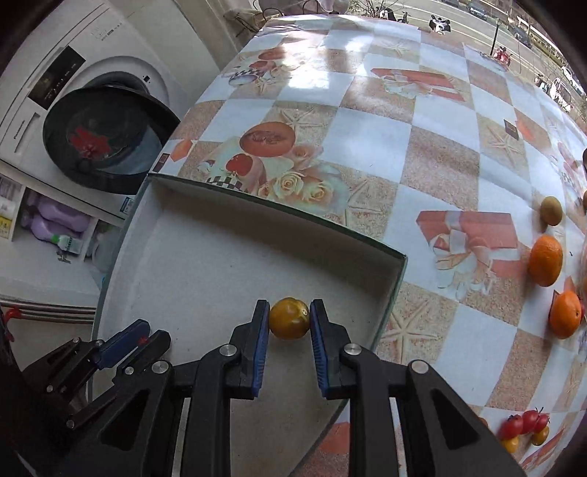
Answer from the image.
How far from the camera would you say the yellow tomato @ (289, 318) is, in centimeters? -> I'd say 10.7 cm.
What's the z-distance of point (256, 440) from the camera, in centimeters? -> About 12.2 cm.
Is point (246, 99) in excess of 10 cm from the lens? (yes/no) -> yes
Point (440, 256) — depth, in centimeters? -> About 12.4 cm.
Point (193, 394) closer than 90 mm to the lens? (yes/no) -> yes
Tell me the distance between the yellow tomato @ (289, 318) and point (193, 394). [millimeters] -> Approximately 63 mm.
